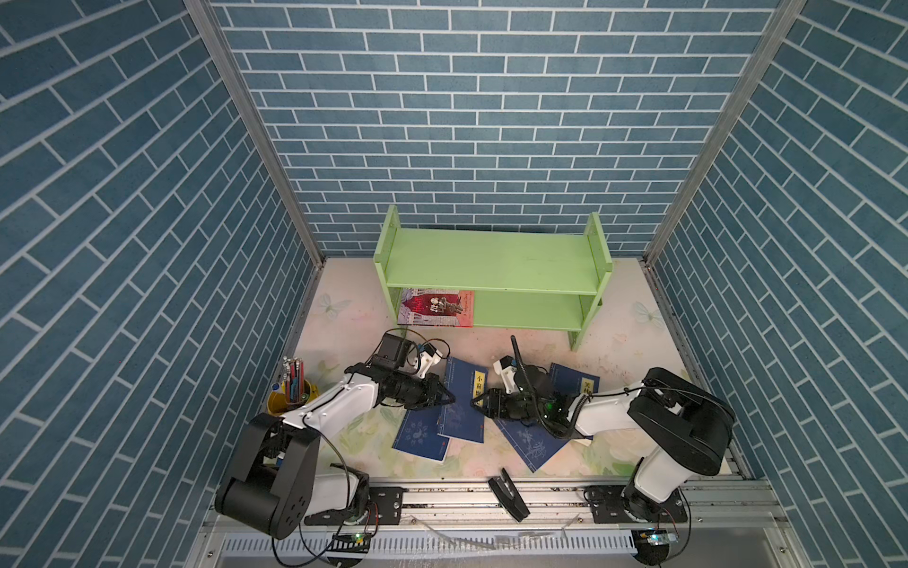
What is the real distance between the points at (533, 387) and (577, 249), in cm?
38.5
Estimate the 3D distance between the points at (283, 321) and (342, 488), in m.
0.639
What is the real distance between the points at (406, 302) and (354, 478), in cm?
44.5
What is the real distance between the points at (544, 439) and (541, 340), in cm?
29.1
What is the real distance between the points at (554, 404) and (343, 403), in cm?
41.0
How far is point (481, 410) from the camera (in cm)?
81.7
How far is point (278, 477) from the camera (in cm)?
42.2
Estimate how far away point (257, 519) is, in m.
0.410
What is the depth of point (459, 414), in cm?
82.7
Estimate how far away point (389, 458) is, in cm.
82.3
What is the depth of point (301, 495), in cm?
44.1
